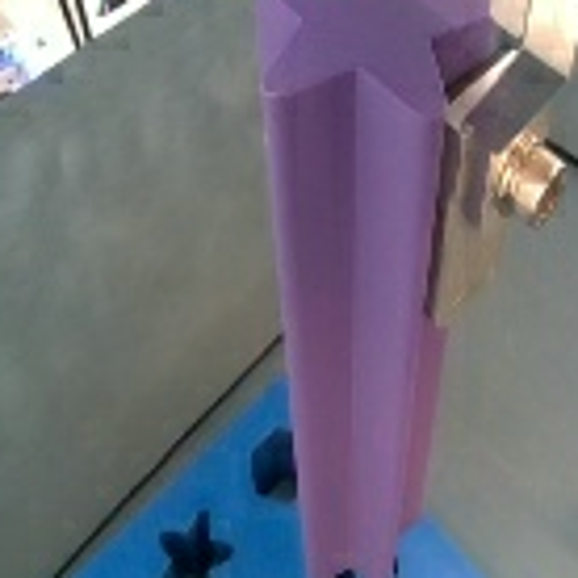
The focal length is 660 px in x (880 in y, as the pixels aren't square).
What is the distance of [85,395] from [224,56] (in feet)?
0.701

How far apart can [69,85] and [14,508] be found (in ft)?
0.688

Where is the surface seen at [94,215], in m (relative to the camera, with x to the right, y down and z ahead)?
(-0.130, -0.036, 0.460)

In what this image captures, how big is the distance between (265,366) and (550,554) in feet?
0.770

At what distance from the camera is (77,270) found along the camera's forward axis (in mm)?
453

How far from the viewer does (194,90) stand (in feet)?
1.639

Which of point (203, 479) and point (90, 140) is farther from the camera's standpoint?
point (90, 140)

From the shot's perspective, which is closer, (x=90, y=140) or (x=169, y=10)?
(x=90, y=140)

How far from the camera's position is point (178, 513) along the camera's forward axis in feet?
1.326

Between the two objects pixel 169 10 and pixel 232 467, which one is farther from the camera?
pixel 169 10

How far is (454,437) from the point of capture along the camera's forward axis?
46.9 centimetres

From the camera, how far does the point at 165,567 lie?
38.6 cm

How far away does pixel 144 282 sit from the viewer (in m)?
0.474

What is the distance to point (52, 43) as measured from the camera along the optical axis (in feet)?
1.957

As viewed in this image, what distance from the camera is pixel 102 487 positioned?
1.493ft

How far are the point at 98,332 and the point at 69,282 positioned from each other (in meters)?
0.031

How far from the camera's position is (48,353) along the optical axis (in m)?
0.441

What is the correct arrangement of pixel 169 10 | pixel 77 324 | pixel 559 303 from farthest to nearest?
1. pixel 559 303
2. pixel 169 10
3. pixel 77 324

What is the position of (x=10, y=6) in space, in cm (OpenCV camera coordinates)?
(-25.6, -19.5, 64.9)

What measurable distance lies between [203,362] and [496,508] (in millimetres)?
226

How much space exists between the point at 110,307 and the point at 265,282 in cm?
12.0

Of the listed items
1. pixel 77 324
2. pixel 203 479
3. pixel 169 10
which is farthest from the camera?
pixel 169 10

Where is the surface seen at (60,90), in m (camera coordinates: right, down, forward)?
(-0.149, -0.097, 0.455)
